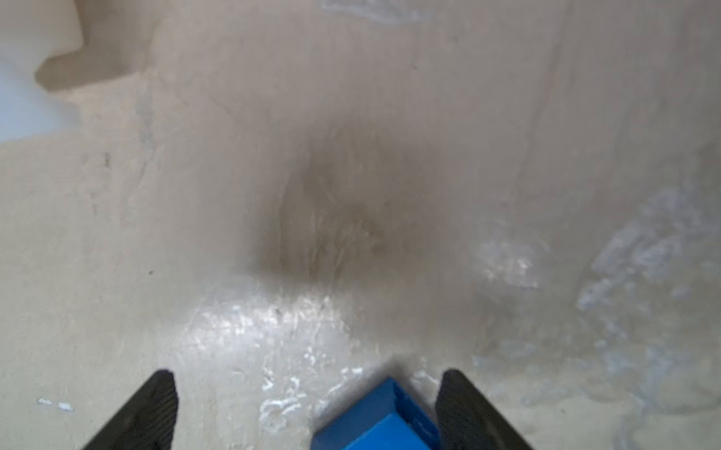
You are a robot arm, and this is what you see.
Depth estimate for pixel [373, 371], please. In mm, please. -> 134 mm
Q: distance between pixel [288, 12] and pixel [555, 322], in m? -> 0.120 m
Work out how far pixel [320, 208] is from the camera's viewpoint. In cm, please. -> 11.9 cm
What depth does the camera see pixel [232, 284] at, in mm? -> 128 mm
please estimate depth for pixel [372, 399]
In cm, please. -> 13.2 cm
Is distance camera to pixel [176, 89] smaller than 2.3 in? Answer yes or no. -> no
